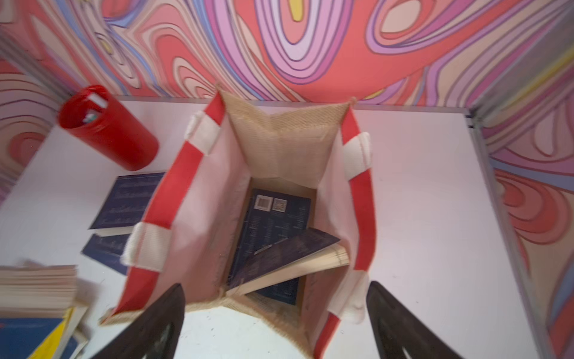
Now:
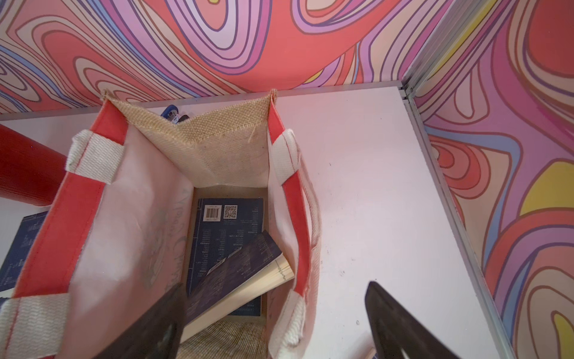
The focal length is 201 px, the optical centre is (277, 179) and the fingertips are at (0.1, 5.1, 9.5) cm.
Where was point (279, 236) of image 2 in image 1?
[332, 229]
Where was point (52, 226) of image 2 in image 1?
[170, 177]
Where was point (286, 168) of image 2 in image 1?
[357, 166]
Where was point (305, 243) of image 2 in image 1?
[371, 232]
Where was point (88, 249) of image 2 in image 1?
[186, 202]
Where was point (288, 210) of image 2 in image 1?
[352, 203]
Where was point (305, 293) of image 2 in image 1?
[369, 272]
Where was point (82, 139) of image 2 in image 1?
[198, 117]
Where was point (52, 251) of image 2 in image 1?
[167, 196]
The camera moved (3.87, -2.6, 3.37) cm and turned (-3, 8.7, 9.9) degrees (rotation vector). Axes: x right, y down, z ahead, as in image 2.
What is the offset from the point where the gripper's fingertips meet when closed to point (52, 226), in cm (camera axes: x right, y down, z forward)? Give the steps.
Same point in image 1: (170, 177)
Lens distortion: small
Corrected for the turn = (170, 177) rotated by (3, -8.7, -9.9) degrees = (128, 189)
Shift in x = 128 - 52 = 76 px
Pixels from centre = 128 - 277 = -149 px
Depth = (focal length × move right - pixels from centre × move ahead) / shift = (201 × 3.87 - (-149) × 3.37) / 76 = (777.87 - (-502.13)) / 76 = 1280 / 76 = 16.8 cm
Right of the camera ≈ -18.8 cm
Down from the camera ≈ 3.7 cm
From the fingertips = (right, down, depth) - fingertips = (-18.8, 3.7, 16.8) - (0.1, 5.1, 9.5) = (-18.9, -1.4, 7.3) cm
If I closed now, would that point be between the fingertips? no
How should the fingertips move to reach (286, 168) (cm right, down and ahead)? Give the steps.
Same point in image 1: (357, 166)
Lens distortion: small
Corrected for the turn = (357, 166) rotated by (3, -8.7, -9.9) degrees = (320, 146)
Shift in x = 320 - 286 = 34 px
Pixels from centre = 320 - 277 = 43 px
Depth = (focal length × move right - pixels from centre × move ahead) / shift = (201 × 3.87 - 43 × 3.37) / 34 = (777.87 - 144.91) / 34 = 632.96 / 34 = 18.6 cm
Right of the camera = (x - centre x) × depth / focal length = (286 - 277) × 18.6 / 201 = 0.8 cm
Down from the camera = (y - centre y) × depth / focal length = (168 - 179) × 18.6 / 201 = -1.0 cm
From the fingertips = (right, down, depth) - fingertips = (0.8, -1.0, 18.6) - (0.1, 5.1, 9.5) = (0.7, -6.1, 9.1) cm
If I closed now, would that point be between the fingertips? no
